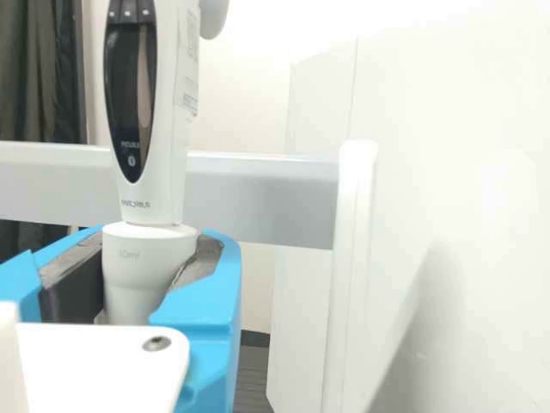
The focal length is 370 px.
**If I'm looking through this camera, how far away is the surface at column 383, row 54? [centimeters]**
28.6 centimeters

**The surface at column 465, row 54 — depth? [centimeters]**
21.7 centimeters

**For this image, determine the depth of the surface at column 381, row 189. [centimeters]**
29.1 centimeters

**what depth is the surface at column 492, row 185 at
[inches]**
8.0 inches

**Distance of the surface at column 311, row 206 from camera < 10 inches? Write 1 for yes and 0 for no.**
1

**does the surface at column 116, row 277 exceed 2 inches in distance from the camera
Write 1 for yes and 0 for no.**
1

